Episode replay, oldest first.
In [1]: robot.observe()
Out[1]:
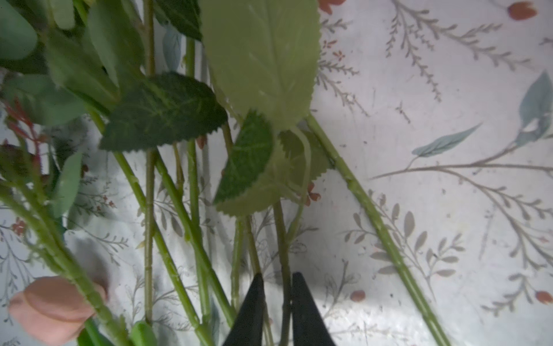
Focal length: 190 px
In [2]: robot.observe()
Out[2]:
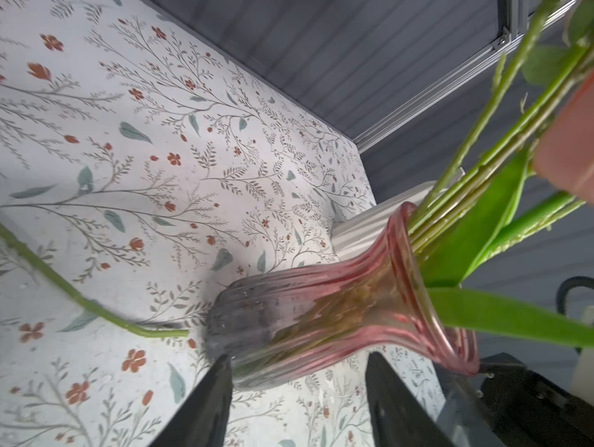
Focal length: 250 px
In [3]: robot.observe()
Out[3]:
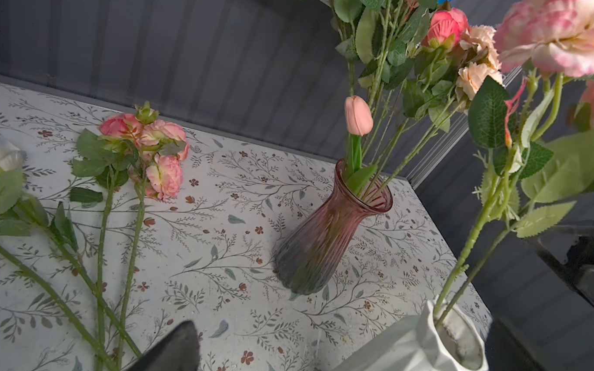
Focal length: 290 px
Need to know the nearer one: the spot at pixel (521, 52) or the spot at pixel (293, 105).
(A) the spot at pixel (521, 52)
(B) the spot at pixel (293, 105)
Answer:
A
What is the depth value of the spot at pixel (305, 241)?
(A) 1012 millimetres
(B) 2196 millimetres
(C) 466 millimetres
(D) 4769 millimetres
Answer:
C
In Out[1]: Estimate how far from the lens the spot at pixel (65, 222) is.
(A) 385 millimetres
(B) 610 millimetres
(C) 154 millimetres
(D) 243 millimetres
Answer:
C
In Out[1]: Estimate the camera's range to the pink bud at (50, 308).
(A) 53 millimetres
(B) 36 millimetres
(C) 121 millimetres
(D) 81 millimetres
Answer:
C
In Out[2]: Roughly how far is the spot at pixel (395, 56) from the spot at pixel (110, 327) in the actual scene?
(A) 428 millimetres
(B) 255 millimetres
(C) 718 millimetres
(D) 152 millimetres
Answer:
C
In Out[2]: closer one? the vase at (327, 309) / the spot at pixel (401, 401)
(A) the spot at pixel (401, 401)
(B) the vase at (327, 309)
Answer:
A
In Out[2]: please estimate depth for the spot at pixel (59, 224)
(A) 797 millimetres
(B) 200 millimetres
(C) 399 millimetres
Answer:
B
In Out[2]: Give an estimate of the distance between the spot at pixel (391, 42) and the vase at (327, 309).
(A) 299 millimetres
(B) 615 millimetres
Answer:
B
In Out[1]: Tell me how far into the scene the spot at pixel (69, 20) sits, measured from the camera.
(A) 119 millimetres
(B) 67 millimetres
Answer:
A
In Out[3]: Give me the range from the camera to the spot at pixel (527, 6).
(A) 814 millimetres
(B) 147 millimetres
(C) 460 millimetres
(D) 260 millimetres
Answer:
B
